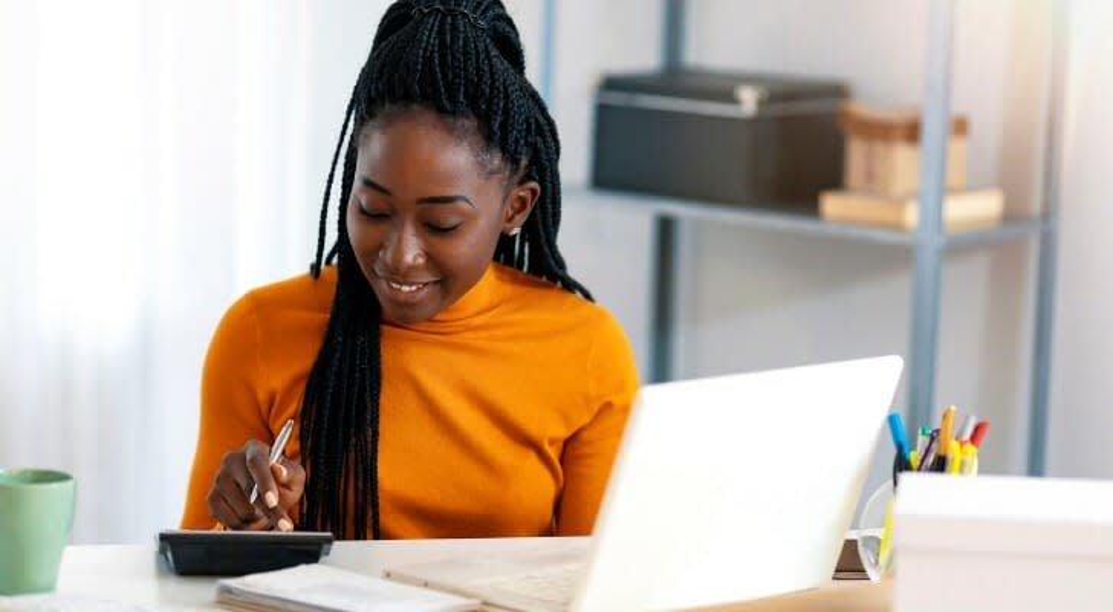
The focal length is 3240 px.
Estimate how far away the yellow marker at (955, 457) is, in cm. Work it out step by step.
Edges: (958, 440), (953, 475)
Real span across the view: about 2.9 cm
Apparent span = sqrt((958 - 953)^2 + (475 - 440)^2) = 35 px
Depth = focal length * real span / apparent span = 3240 * 2.9 / 35 = 268.5 cm
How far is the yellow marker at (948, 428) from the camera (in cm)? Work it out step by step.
Edges: (950, 405), (945, 457)
Real span across the view: about 4.5 cm
Apparent span = sqrt((950 - 945)^2 + (457 - 405)^2) = 52 px
Depth = focal length * real span / apparent span = 3240 * 4.5 / 52 = 280.4 cm
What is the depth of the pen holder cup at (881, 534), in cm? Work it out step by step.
Edges: (881, 485), (876, 580)
Real span across the view: about 8.4 cm
Apparent span = sqrt((881 - 876)^2 + (580 - 485)^2) = 95 px
Depth = focal length * real span / apparent span = 3240 * 8.4 / 95 = 286.5 cm
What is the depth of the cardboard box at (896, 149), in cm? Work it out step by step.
Edges: (844, 148), (968, 148)
Real span across the view: about 16.2 cm
Apparent span = 968 - 844 = 124 px
Depth = focal length * real span / apparent span = 3240 * 16.2 / 124 = 423.3 cm
